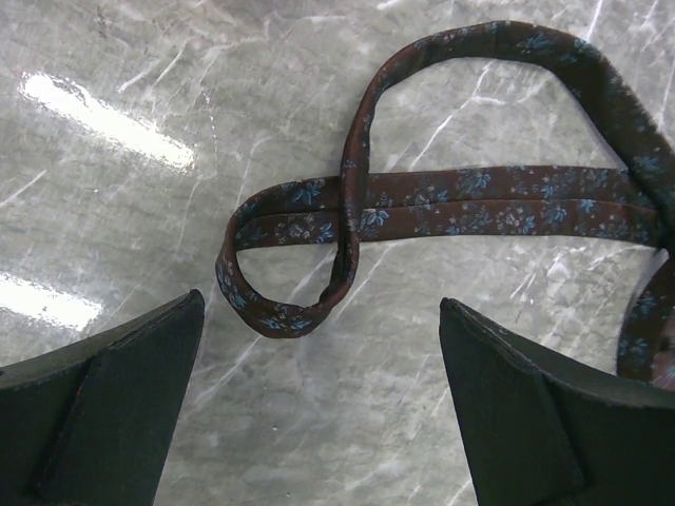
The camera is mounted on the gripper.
The Euclidean distance from the surface at (x=205, y=357) to the surface at (x=506, y=337) measures 6.4 inches.
The straight-line distance between the surface at (x=190, y=350) and the surface at (x=581, y=37) is 13.8 inches.
The depth at the surface at (x=315, y=50) is 8.9 inches.
Of the surface at (x=581, y=37) and the surface at (x=190, y=350), the more remote from the camera is the surface at (x=581, y=37).
Between the surface at (x=506, y=337) and the surface at (x=251, y=111), the object deeper in the scene is the surface at (x=251, y=111).
The estimated depth of the surface at (x=205, y=357) from the camera is 8.5 inches.
